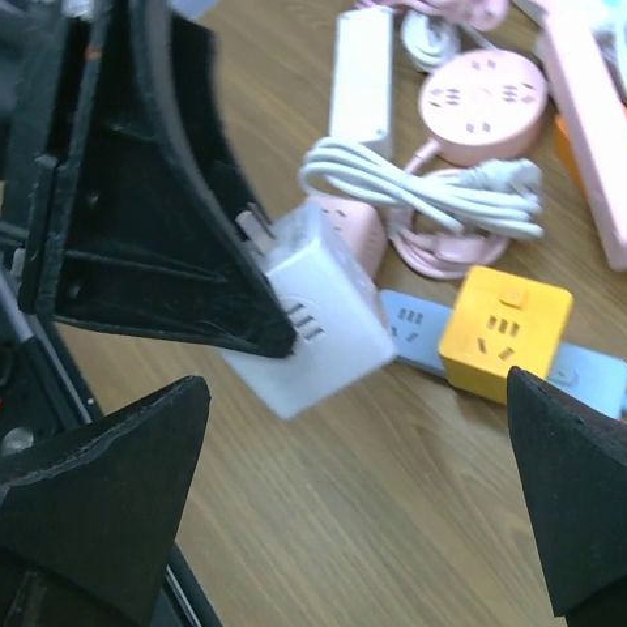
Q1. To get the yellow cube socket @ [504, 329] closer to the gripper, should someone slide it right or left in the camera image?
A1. left

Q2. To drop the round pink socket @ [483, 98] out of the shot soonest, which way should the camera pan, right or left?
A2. left

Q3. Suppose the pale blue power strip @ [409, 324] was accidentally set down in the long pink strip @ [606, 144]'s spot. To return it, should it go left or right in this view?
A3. left

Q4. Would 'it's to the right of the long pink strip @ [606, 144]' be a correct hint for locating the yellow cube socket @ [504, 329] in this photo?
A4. no

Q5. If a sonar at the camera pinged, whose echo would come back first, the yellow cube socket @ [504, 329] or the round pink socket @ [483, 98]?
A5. the yellow cube socket

